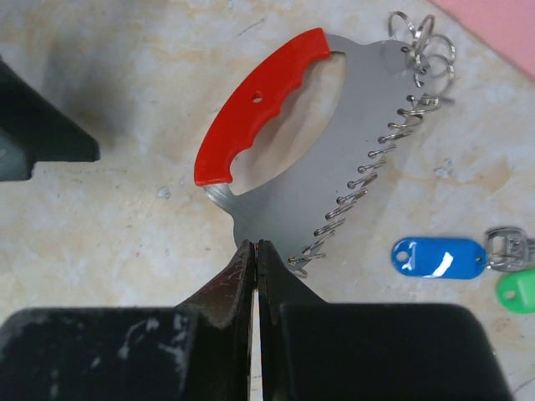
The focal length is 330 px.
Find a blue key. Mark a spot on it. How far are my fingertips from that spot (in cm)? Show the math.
Where the fingertips would meet: pixel (259, 247), depth ≈ 14.9 cm
Blue key: pixel (431, 258), depth ≈ 17.9 cm
Forward = object depth - fingertip depth = 17.9 - 14.9 = 3.0 cm
Right of the fingertips ≈ 9.4 cm
Down from the fingertips ≈ 1.0 cm
Straight-line distance = √(forward² + right² + down²) = √(3.0² + 9.4² + 1.0²) = 9.9 cm
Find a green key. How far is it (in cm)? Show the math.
Location: (515, 290)
Edge pixels: (515, 273), (515, 312)
Apparent size = 312 - 273 = 39 px
Actual size ≈ 2.1 cm
Distance = focal length × actual size / apparent size = 330 × 2.1 / 39 = 17.8 cm
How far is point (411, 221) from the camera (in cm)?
18.5
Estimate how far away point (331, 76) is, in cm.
19.5
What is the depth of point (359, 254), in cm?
19.1
